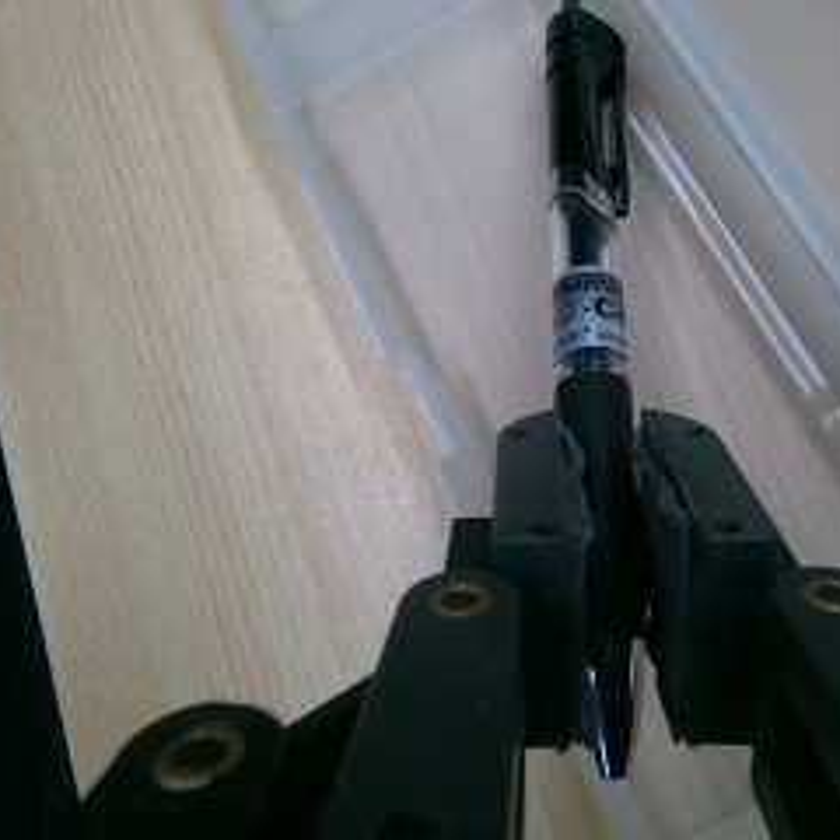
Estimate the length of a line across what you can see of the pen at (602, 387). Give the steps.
Actual span ≈ 1.0 cm
Edges: (558, 389), (628, 387)
Span in the image = √((628 - 558)² + (389 - 387)²) = 70 px
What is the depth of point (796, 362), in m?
0.141
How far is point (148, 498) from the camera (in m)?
0.153
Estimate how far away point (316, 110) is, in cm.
16.8
